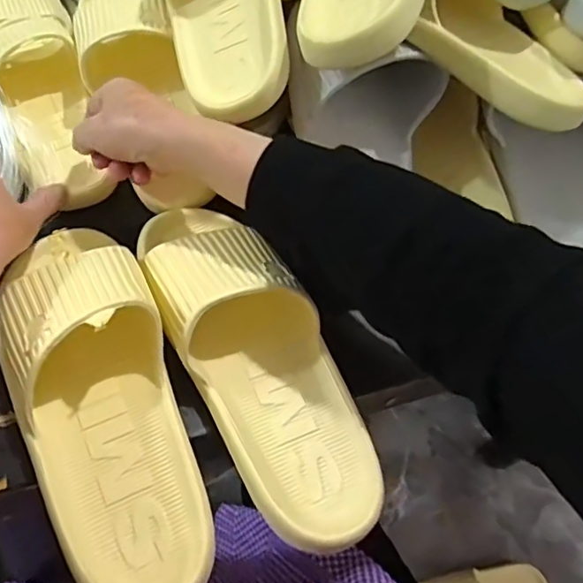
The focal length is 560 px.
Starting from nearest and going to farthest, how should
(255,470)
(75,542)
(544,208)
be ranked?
(75,542)
(255,470)
(544,208)

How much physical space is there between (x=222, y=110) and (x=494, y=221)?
0.654 ft

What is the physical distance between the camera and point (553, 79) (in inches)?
16.34

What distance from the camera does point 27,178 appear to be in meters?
0.43

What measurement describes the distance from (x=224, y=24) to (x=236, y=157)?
0.500 ft

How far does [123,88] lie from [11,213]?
12.0cm

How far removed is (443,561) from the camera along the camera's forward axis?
129.9 cm

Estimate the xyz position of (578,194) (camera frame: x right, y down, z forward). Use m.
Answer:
(0.226, -0.081, 0.484)

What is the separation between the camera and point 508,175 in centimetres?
49.5

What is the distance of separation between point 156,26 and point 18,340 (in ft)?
0.93

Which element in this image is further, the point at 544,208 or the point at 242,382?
the point at 544,208

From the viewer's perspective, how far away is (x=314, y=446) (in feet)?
1.22

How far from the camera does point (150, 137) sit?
362mm

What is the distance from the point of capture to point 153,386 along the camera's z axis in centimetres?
36.5

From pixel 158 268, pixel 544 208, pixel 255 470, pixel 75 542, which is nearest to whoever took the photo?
pixel 75 542

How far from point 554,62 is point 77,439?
41.9 cm

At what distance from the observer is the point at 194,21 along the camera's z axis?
434mm

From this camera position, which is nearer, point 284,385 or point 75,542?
point 75,542

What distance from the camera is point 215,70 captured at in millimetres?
418

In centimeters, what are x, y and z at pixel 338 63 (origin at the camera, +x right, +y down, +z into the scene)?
(3.0, -15.1, 36.3)

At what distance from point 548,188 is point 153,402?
1.172 feet

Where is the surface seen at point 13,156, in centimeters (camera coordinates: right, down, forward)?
(-23.5, -11.3, 43.6)
